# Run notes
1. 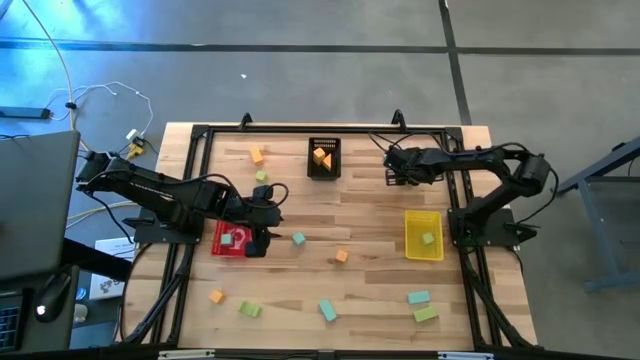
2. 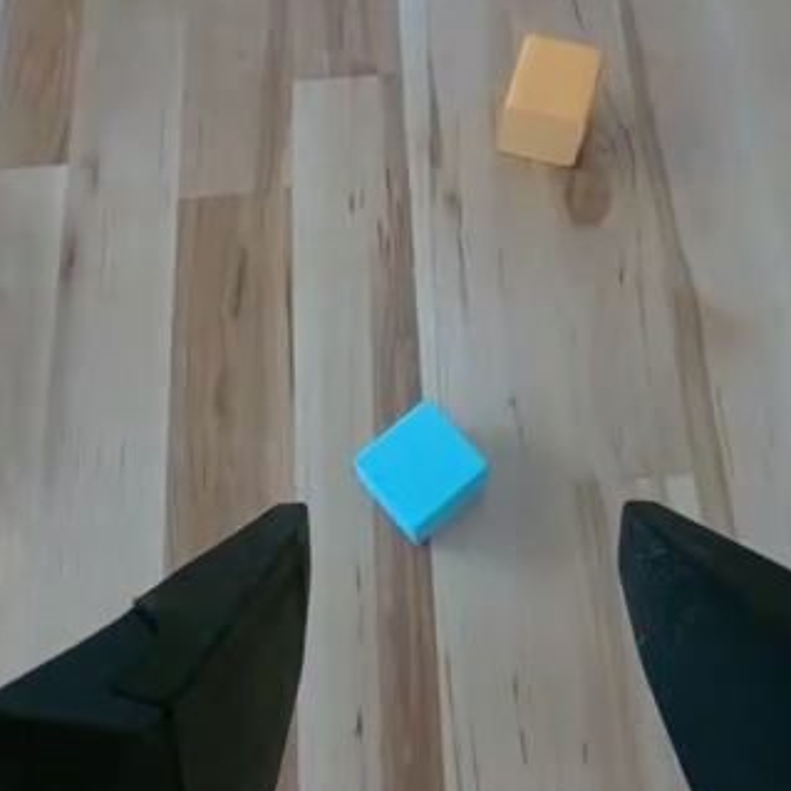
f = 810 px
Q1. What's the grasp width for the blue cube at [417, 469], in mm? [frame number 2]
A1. It's about 33 mm across.

